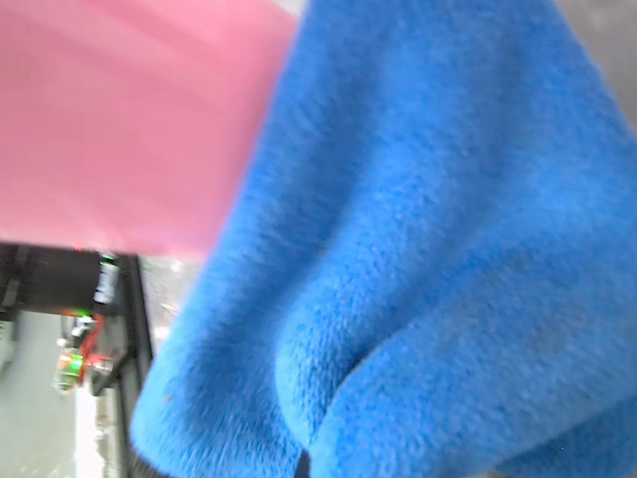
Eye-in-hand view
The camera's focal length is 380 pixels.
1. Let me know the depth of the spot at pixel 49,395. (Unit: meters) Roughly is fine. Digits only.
0.44
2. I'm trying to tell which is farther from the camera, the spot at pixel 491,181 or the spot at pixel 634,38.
spot at pixel 634,38
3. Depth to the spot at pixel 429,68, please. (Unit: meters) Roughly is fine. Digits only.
0.07
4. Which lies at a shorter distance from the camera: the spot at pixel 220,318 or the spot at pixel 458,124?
spot at pixel 458,124
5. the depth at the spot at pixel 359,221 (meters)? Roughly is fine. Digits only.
0.08
